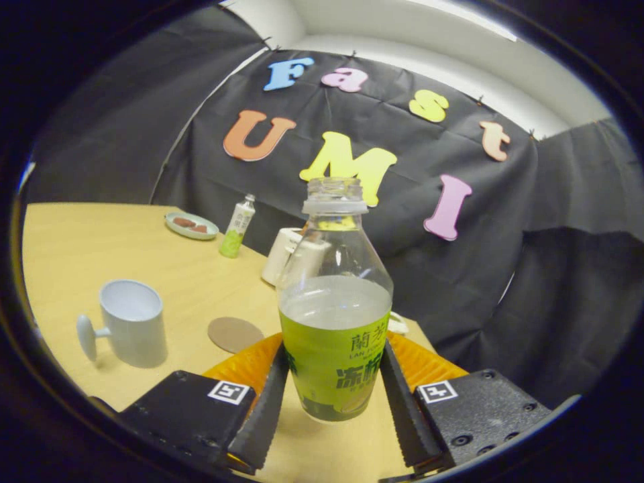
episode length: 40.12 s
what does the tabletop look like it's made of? light wood or wood laminate
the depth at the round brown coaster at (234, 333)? 12.1 inches or so.
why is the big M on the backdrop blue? It isn't blue, the M is yellow.
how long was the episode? The episode was 40.12 s long.
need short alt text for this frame Gripper holding an open green-labelled bottle
